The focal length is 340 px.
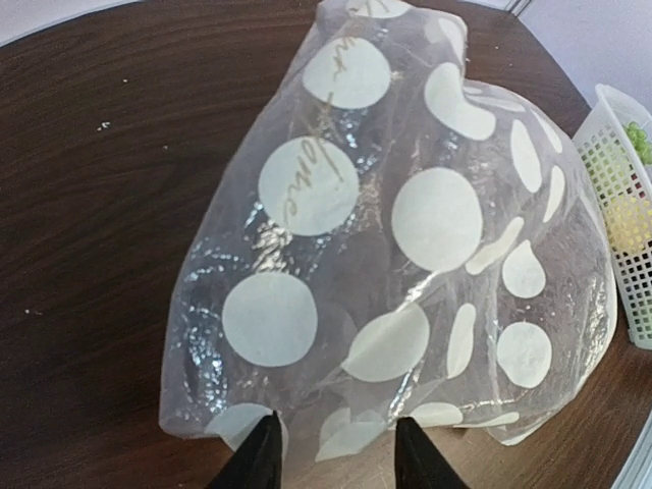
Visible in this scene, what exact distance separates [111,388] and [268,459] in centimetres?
13.8

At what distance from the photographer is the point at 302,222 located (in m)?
0.094

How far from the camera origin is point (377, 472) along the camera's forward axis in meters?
0.187

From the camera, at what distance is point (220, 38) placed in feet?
0.853

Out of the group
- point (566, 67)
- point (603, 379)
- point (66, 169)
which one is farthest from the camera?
point (566, 67)

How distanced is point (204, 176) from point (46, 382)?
168mm

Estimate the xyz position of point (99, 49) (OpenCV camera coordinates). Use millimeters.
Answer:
(-211, -184, 219)

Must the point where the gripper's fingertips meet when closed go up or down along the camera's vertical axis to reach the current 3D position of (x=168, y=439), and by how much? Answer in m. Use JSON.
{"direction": "down", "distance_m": 0.051}

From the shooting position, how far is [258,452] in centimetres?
7.1

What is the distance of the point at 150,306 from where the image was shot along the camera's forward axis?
0.587ft

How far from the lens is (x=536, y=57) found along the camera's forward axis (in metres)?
0.473

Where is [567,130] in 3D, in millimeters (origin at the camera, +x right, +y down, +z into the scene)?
(348, -185, 407)

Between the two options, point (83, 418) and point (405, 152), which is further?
point (83, 418)

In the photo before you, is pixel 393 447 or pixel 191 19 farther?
pixel 191 19

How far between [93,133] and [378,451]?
0.295 metres

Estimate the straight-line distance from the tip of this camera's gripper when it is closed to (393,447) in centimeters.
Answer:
13.0

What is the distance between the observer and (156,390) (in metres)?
0.166

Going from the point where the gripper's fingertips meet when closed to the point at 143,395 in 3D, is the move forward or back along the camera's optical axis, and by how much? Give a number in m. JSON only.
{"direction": "forward", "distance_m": 0.069}

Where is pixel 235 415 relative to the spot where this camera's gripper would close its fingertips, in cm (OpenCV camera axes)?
(-2.9, -0.7, -0.5)

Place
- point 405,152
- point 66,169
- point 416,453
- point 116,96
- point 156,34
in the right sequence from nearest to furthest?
point 416,453 → point 405,152 → point 66,169 → point 116,96 → point 156,34

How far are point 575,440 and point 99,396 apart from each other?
390 millimetres

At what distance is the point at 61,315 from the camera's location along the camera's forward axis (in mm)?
158

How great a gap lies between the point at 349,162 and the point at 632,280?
40.4 cm

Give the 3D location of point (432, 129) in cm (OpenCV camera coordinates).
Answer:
(3.1, -3.9, 10.0)

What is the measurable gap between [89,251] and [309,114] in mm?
169

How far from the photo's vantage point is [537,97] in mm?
407

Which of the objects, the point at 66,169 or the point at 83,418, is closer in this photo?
the point at 83,418
